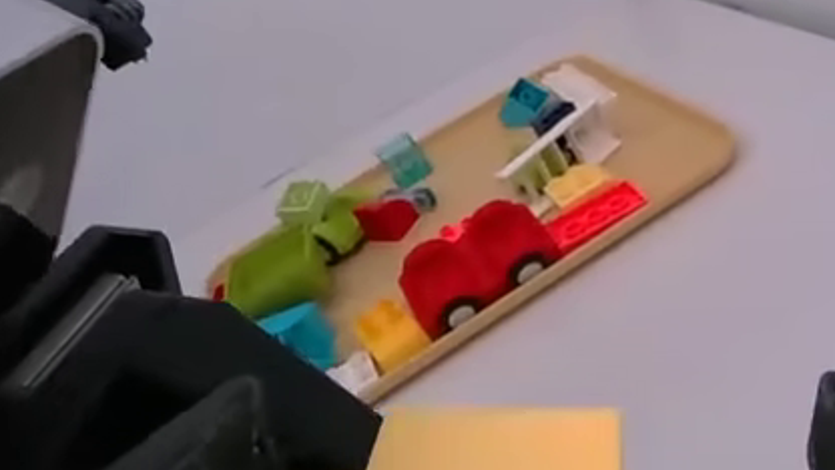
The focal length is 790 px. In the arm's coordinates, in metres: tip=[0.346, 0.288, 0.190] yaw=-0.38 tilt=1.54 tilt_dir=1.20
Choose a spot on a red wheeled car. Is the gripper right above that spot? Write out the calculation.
Red wheeled car: at (450, 278)
Where the gripper would land: (554, 442)
Error right in the picture ≈ -0.138 m
Error up in the picture ≈ 0.319 m
Picture right, in the arm's axes = (cos(yaw), sin(yaw)) = (cos(-0.38), sin(-0.38)) = (0.929, -0.371)
Picture up, in the arm's axes = (-sin(yaw), cos(yaw)) = (0.371, 0.929)
Move = error right × picture right + error up × picture up = -0.138 × (0.929, -0.371) + 0.319 × (0.371, 0.929) = (-0.010, 0.348) m
New position = tip + move = (0.346, 0.288) + (-0.010, 0.348) = (0.336, 0.636) m
Distance to move = √((-0.010)² + 0.348²) = 0.348 m
Lined up (within 0.02 m)? 0.348 ≥ 0.02, so no
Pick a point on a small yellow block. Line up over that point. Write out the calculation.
Small yellow block: at (388, 332)
Where the gripper would land: (554, 442)
Error right in the picture ≈ -0.180 m
Error up in the picture ≈ 0.295 m
Picture right, in the arm's axes = (cos(yaw), sin(yaw)) = (cos(-0.38), sin(-0.38)) = (0.929, -0.371)
Picture up, in the arm's axes = (-sin(yaw), cos(yaw)) = (0.371, 0.929)
Move = error right × picture right + error up × picture up = -0.180 × (0.929, -0.371) + 0.295 × (0.371, 0.929) = (-0.058, 0.341) m
New position = tip + move = (0.346, 0.288) + (-0.058, 0.341) = (0.288, 0.629) m
Distance to move = √((-0.058)² + 0.341²) = 0.346 m
Already lined up (within 0.02 m)? 0.346 ≥ 0.02, so no
